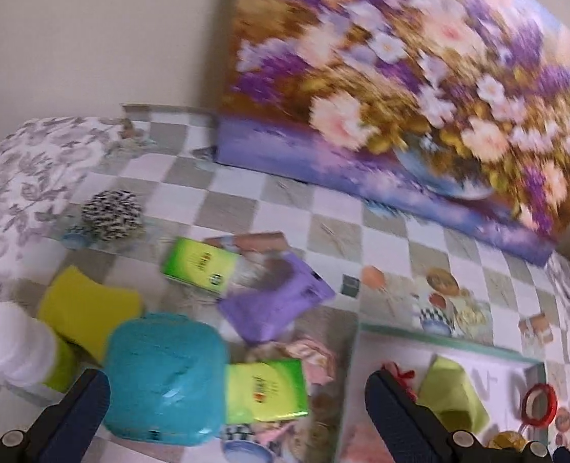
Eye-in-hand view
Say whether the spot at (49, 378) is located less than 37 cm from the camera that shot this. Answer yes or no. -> Yes
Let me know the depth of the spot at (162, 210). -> The spot at (162, 210) sits about 36.3 cm away.
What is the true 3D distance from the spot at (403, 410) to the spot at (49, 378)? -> Somewhere around 23.9 cm.
